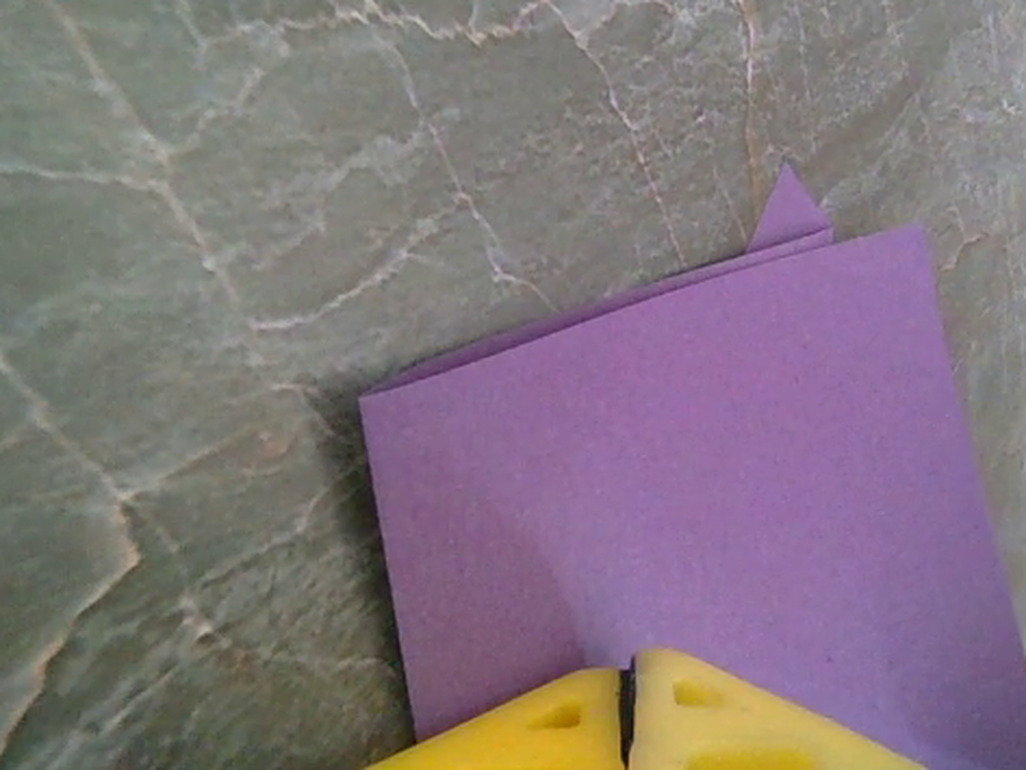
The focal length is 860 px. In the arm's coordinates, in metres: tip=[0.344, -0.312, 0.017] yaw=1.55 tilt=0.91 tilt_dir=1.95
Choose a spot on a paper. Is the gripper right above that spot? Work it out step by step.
Paper: pixel (716, 465)
Going straight down, the gripper lands at: (606, 686)
Error right in the picture: about 0.013 m
Error up in the picture: about 0.024 m
Picture right, in the arm's axes = (cos(yaw), sin(yaw)) = (cos(1.55), sin(1.55)) = (0.021, 1.000)
Picture up, in the arm's axes = (-sin(yaw), cos(yaw)) = (-1.000, 0.021)
Move = error right * picture right + error up * picture up = 0.013 * (0.021, 1.000) + 0.024 * (-1.000, 0.021) = (-0.024, 0.014) m
New position = tip + move = (0.344, -0.312) + (-0.024, 0.014) = (0.320, -0.298) m
Distance to move = sqrt((-0.024)^2 + 0.014^2) = 0.028 m
Lined up (within 0.02 m)? 0.028 >= 0.02, so no
